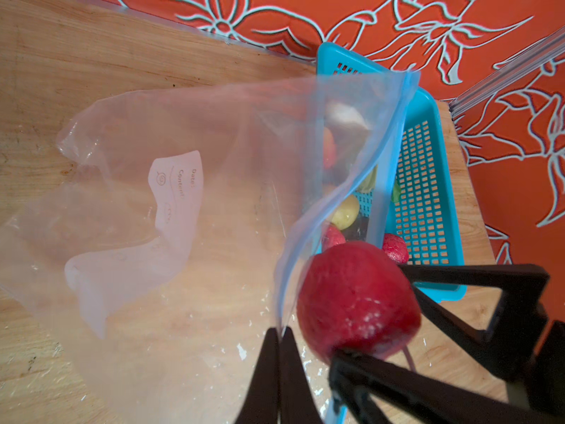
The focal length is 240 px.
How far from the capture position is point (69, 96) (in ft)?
0.994

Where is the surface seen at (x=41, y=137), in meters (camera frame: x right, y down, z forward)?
(-0.296, -0.085, 0.281)

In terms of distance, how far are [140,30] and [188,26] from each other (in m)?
0.089

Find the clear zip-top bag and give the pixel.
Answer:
(152, 205)

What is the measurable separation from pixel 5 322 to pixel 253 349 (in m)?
0.263

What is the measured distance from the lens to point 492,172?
65.9 centimetres

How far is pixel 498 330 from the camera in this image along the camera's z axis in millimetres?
148

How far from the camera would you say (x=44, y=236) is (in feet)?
0.858

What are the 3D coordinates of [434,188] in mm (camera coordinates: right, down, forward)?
(265, -39, 421)

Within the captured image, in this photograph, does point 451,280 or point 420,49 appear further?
point 420,49

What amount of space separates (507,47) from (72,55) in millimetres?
863

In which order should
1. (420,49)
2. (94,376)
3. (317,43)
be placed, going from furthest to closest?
(420,49), (317,43), (94,376)

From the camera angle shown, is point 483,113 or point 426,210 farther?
point 483,113

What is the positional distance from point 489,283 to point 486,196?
69.3 centimetres

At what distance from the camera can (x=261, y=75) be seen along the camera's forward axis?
0.440m

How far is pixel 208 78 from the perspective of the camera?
394 mm

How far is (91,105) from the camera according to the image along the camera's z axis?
12.21 inches

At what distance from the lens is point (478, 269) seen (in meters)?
0.148
